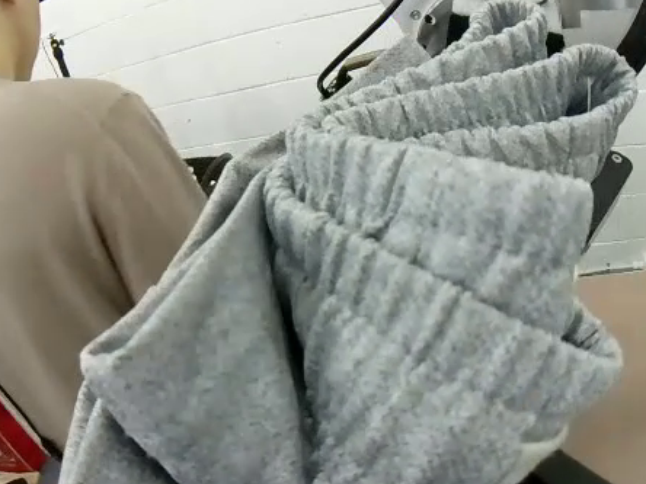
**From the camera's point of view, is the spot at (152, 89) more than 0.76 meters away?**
yes

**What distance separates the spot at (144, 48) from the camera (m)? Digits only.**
1.80

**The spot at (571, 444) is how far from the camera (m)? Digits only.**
0.56

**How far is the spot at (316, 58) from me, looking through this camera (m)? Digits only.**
1.70

